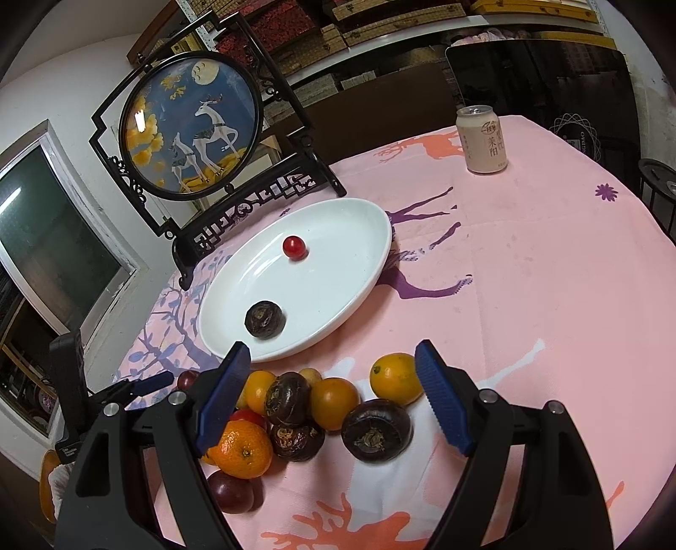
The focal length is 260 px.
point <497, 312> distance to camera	16.9 cm
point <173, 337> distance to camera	37.7 cm
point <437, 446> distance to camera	12.7 cm
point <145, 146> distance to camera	36.6 cm
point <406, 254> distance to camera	26.1 cm
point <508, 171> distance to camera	27.7 cm
